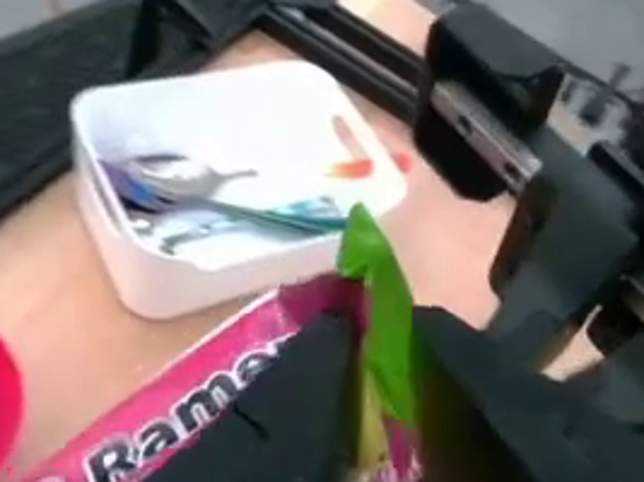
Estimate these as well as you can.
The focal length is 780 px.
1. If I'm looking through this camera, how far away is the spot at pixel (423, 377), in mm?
98 millimetres.
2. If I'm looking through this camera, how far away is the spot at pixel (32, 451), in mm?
427 millimetres.
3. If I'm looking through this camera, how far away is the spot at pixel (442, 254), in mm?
614 millimetres.
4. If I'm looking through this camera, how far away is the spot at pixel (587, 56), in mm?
2490 millimetres.
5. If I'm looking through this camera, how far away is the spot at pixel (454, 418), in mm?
85 millimetres.
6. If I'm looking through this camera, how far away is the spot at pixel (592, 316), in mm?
205 millimetres.
